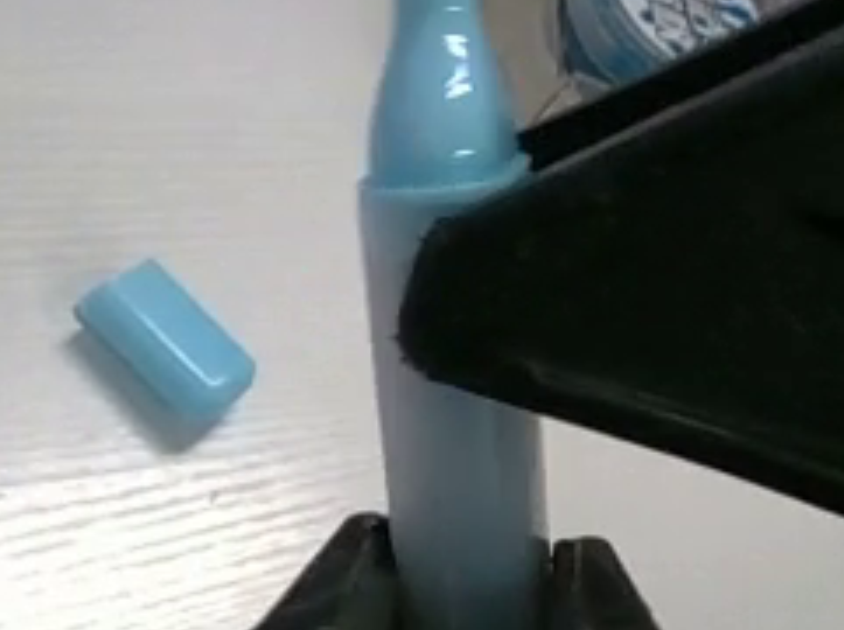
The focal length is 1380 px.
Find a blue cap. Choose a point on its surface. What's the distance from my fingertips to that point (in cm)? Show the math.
Where the fingertips would meet: pixel (480, 555), depth ≈ 14.9 cm
Blue cap: pixel (141, 313), depth ≈ 32.7 cm
Ahead = object depth - fingertip depth = 32.7 - 14.9 = 17.8 cm
Right of the fingertips ≈ -8.8 cm
Down from the fingertips ≈ -3.8 cm
Total distance = √(ahead² + right² + down²) = √(17.8² + (-8.8)² + (-3.8)²) = 20.2 cm
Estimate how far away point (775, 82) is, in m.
0.11
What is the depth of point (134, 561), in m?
0.31
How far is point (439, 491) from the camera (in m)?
0.13
